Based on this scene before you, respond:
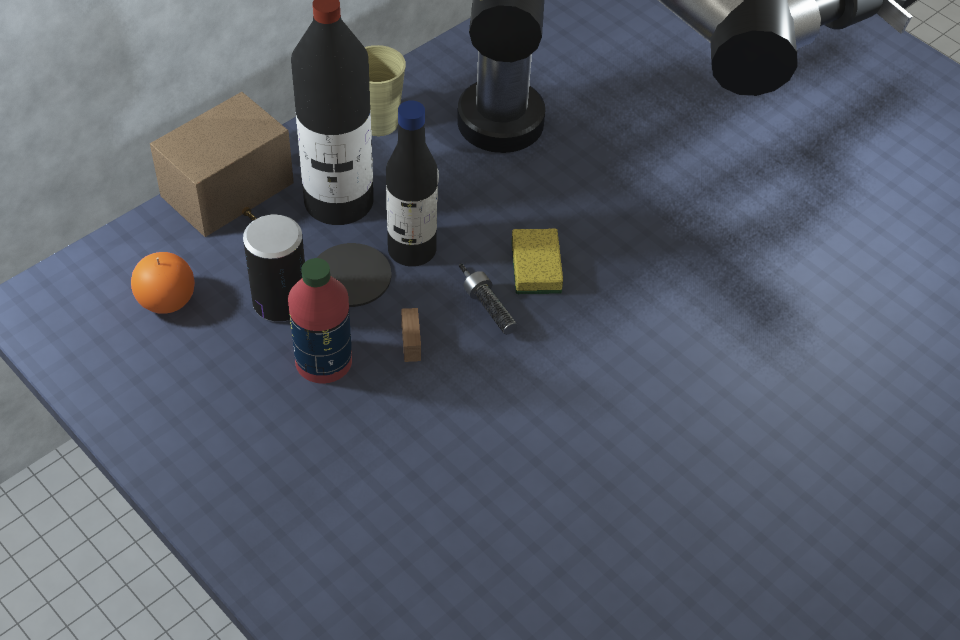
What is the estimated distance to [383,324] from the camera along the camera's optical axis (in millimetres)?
1654

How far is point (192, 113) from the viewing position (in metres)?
2.254

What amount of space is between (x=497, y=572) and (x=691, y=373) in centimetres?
34.7

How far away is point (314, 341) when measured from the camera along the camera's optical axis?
5.043 ft

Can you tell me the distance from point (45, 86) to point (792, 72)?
3.608 ft

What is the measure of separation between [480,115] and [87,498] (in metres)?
1.115

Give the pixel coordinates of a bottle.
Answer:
(411, 191)

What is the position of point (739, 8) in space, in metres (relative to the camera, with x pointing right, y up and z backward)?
(0.266, 0.319, -1.438)

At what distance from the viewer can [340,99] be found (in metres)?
1.588

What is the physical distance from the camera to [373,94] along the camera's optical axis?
5.843 ft

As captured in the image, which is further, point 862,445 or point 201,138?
point 201,138

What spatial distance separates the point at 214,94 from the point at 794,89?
3.031ft

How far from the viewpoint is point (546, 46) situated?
1.973 m

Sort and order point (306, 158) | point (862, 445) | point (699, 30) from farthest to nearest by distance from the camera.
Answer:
point (306, 158) → point (862, 445) → point (699, 30)

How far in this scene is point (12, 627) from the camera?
2323 millimetres

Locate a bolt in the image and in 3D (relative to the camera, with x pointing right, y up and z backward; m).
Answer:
[489, 301], at (0.011, 0.022, -1.651)

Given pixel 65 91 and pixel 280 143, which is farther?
pixel 65 91

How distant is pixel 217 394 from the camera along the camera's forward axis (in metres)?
1.584

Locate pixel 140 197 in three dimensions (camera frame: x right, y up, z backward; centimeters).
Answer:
(-55.4, 20.0, -229.0)
